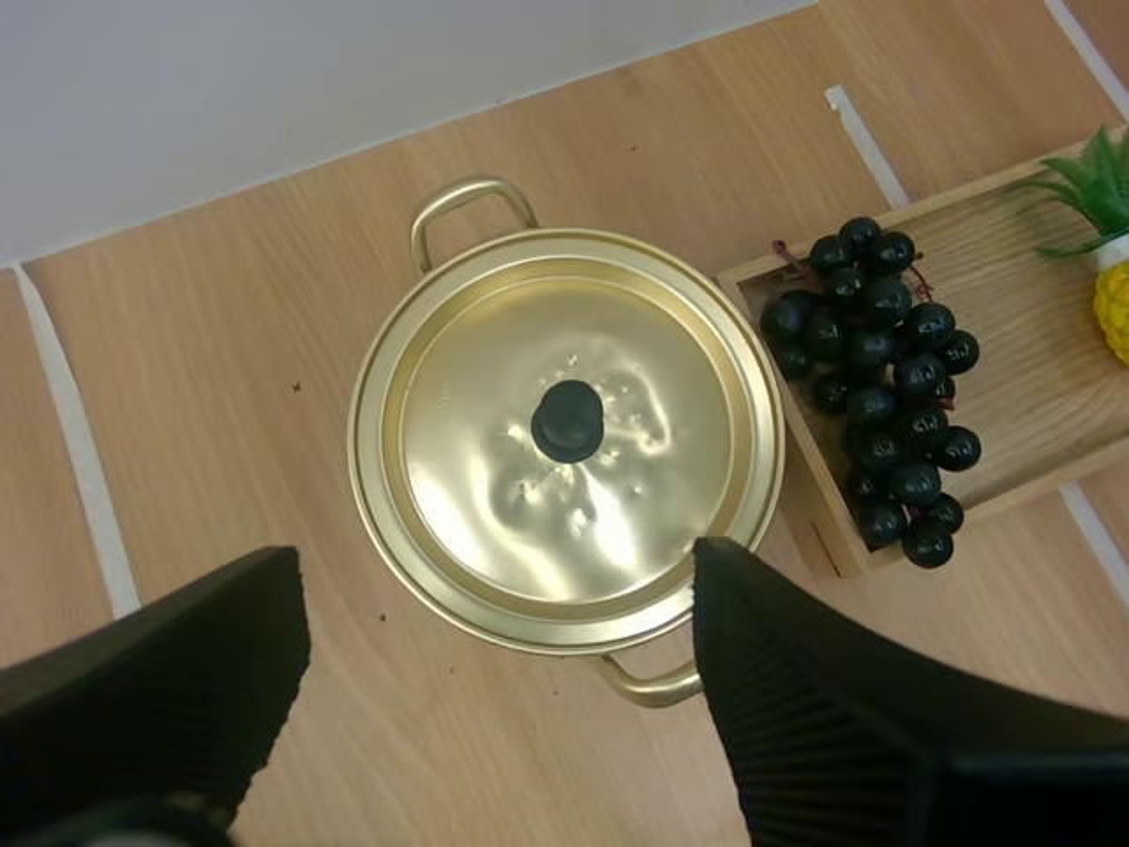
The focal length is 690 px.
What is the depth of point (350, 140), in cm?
36.9
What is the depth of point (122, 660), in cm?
7.4
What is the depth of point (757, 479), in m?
0.270
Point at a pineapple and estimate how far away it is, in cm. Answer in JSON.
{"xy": [1096, 189], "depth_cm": 33.4}
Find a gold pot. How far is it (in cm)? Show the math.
Pixel: (567, 415)
Edge pixels: (365, 356), (766, 524)
Span in pixels = sqrt((766 - 365)**2 + (524 - 356)**2) = 435 px
Actual span ~ 16.9 cm
Distance from the camera = focal length * actual span / span in pixels = 690 * 16.9 / 435 = 26.8 cm
